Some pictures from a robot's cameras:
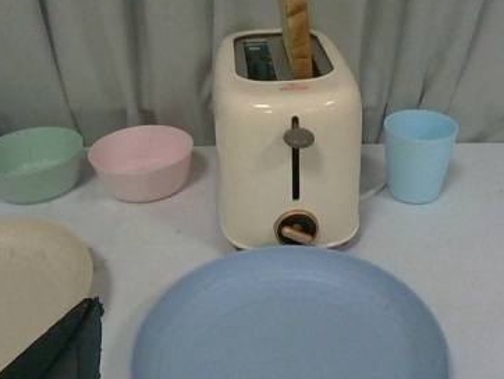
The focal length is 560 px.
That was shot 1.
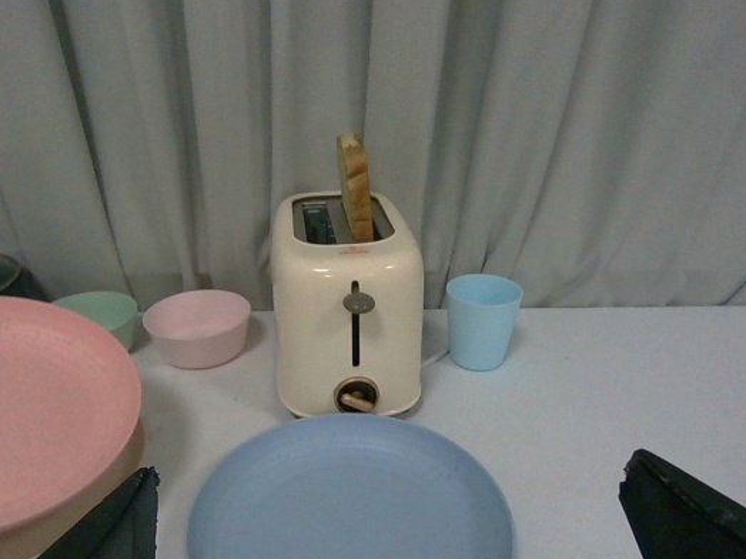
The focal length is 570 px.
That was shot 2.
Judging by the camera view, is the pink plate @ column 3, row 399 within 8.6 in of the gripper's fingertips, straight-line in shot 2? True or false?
false
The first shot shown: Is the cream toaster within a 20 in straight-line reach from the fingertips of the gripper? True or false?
true
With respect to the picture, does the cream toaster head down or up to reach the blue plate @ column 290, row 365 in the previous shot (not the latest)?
down
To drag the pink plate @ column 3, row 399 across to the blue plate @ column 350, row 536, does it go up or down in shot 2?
down
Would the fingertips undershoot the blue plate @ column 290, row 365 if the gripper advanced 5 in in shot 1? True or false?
true
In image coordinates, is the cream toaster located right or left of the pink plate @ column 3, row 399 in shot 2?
right
